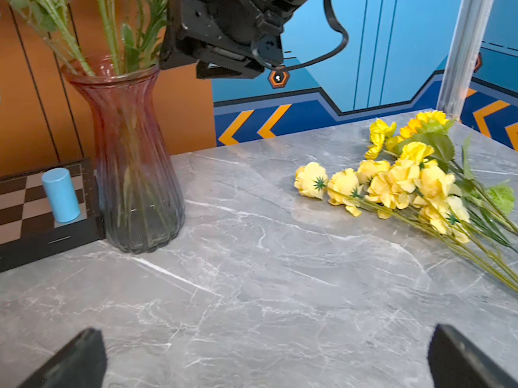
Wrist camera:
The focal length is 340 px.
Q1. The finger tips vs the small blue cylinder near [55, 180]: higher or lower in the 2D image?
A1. Lower

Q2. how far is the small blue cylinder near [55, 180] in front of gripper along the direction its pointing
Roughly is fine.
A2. About 28 cm

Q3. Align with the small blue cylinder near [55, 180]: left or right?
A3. Left

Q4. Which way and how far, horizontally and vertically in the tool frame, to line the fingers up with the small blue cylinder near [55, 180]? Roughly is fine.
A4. Left 25 cm, then down 12 cm

